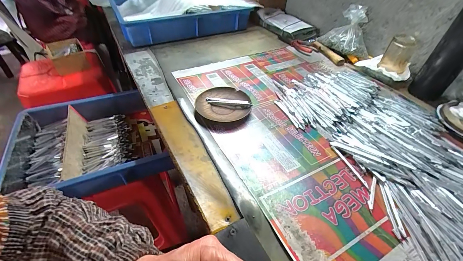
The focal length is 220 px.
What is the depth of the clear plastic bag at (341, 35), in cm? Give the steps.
Opposite edges: (359, 4), (359, 59)
True span ≈ 15.8 cm
Span in pixels = 59 - 4 = 55 px
Depth = focal length * true span / span in pixels = 220 * 15.8 / 55 = 63.2 cm
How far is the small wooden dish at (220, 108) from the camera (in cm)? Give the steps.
Opposite edges: (194, 104), (252, 104)
True span ≈ 12.3 cm
Span in pixels = 252 - 194 = 58 px
Depth = focal length * true span / span in pixels = 220 * 12.3 / 58 = 46.7 cm
